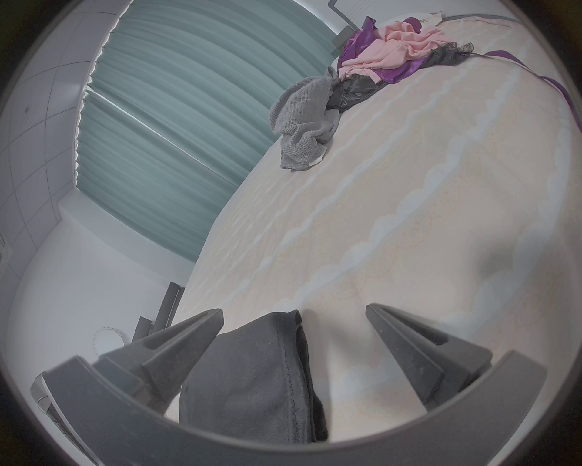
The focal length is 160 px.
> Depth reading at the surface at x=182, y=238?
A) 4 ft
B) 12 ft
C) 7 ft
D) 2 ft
C)
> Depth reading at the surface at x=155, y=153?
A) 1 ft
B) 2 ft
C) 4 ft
C)
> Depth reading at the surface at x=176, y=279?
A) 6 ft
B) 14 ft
A)
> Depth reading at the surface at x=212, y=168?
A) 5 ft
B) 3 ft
A)
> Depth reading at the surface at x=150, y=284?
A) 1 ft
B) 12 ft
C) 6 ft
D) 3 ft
C)
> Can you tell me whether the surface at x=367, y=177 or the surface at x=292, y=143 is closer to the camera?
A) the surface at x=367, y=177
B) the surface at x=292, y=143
A)
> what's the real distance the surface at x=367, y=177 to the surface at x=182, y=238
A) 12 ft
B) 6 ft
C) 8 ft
C)
